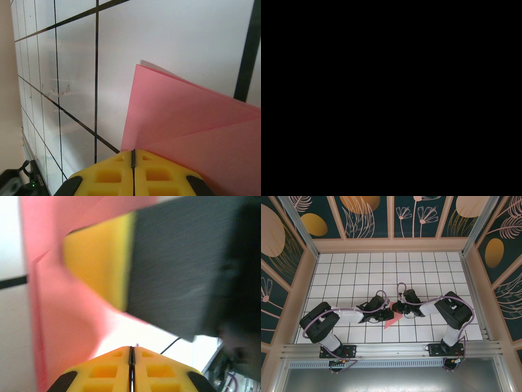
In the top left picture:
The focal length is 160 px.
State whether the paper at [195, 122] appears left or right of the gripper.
Right

